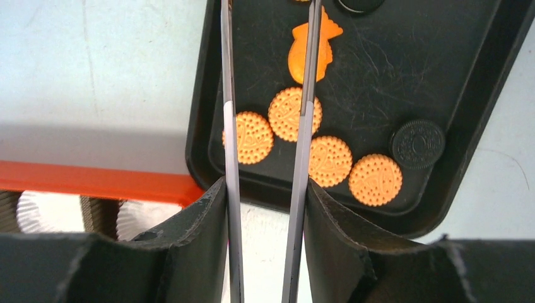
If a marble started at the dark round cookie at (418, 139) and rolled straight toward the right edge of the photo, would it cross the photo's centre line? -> no
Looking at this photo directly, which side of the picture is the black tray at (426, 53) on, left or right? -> right
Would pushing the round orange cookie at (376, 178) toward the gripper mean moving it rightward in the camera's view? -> no
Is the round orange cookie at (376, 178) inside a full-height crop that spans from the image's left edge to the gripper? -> no
